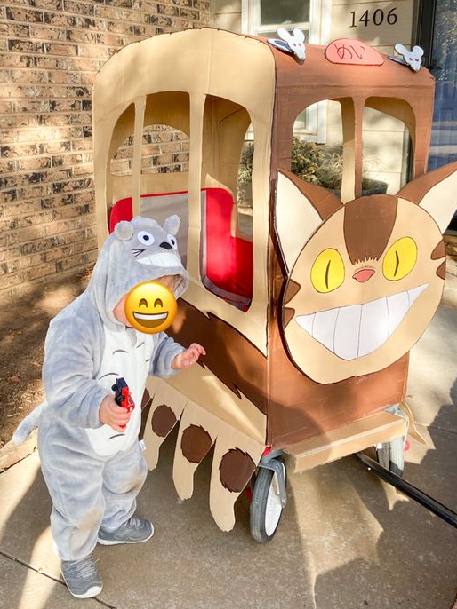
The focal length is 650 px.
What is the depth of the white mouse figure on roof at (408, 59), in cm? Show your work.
Edge pixels: (393, 48), (422, 61)
True span ≈ 11.5 cm
Apparent span = sqrt((422 - 393)^2 + (61 - 48)^2) = 32 px
Distance = focal length * true span / apparent span = 650 * 11.5 / 32 = 233.6 cm
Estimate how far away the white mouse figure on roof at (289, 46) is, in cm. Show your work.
Edge pixels: (267, 38), (305, 59)
True span ≈ 13.2 cm
Apparent span = sqrt((305 - 267)^2 + (59 - 38)^2) = 43 px
Distance = focal length * true span / apparent span = 650 * 13.2 / 43 = 199.5 cm
